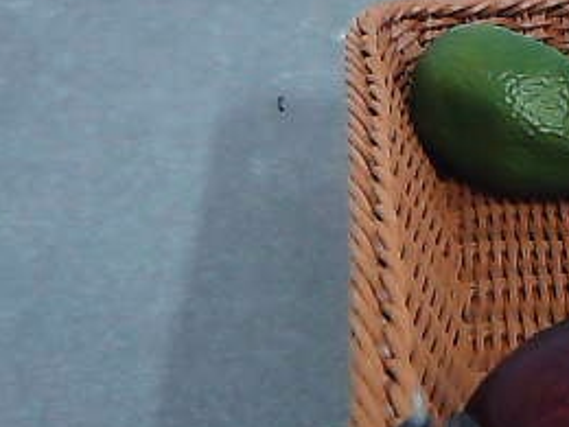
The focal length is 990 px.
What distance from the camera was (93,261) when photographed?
37.6 centimetres

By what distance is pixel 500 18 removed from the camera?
399 mm

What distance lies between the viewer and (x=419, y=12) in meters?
0.398

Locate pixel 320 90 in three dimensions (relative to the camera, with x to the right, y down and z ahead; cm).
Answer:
(1.7, -5.9, 48.5)

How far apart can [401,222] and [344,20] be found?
30.8 cm

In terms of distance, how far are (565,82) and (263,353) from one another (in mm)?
142

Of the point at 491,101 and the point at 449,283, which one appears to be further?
the point at 491,101

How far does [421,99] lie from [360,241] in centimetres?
11.8

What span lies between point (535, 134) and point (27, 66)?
11.29 inches

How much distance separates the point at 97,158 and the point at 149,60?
4.02 inches

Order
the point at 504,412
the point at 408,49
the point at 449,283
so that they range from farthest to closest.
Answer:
the point at 408,49, the point at 449,283, the point at 504,412

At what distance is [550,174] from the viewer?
1.129ft

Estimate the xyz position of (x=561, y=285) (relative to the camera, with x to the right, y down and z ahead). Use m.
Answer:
(0.092, 0.024, 0.323)

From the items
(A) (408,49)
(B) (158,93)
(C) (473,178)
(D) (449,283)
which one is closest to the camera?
(D) (449,283)

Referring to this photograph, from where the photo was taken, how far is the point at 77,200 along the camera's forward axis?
1.355 ft

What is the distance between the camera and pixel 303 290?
0.351 meters

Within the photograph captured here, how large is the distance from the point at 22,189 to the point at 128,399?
0.140m

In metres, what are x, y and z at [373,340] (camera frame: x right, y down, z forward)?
(0.020, 0.029, 0.228)

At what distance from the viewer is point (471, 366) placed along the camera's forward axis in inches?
11.49

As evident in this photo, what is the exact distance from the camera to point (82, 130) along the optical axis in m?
0.464

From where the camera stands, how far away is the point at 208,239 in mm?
383

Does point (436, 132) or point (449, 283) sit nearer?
point (449, 283)
